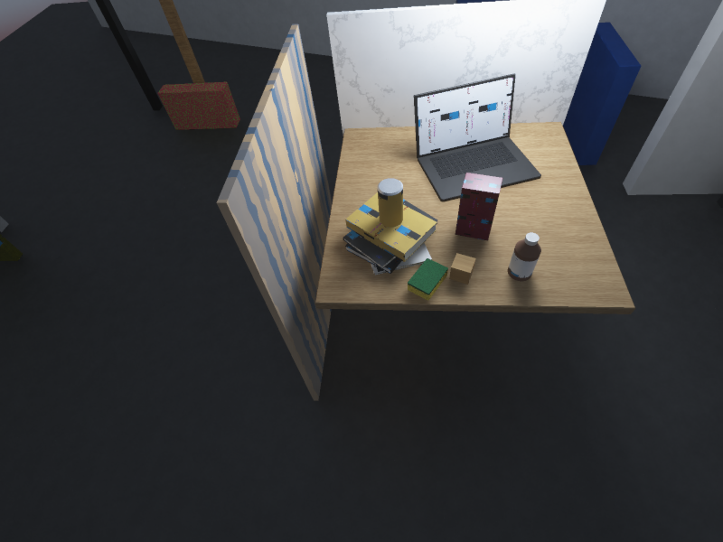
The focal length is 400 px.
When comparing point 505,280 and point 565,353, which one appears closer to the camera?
point 505,280

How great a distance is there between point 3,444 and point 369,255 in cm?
171.0

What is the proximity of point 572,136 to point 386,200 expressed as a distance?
1.96 meters

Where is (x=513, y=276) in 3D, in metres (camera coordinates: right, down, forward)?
(0.395, 0.015, 1.047)

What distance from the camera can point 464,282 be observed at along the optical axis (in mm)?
1053

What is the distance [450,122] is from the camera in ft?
4.34

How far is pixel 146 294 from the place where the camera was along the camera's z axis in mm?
2026

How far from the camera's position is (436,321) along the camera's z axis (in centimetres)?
179.4

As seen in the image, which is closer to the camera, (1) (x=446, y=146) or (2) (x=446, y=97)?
(2) (x=446, y=97)

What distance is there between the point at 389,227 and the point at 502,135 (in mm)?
616

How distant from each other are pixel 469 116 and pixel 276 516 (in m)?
1.49

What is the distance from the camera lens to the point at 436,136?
134.3cm

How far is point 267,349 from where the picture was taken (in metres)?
1.78

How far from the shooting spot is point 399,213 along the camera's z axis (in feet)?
3.52

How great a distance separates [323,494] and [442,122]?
1329mm

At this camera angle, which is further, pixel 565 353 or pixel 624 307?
pixel 565 353

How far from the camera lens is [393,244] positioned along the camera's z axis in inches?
42.00

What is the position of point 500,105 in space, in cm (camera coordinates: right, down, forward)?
(45.6, -54.5, 132.6)

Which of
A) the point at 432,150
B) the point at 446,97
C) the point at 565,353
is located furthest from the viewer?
the point at 565,353

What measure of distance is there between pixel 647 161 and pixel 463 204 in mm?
1512

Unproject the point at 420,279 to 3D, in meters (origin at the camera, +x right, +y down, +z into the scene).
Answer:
(0.152, 0.022, 1.038)

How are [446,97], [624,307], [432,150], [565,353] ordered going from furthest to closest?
[565,353] > [432,150] > [446,97] > [624,307]

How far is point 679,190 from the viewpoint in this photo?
2113 millimetres
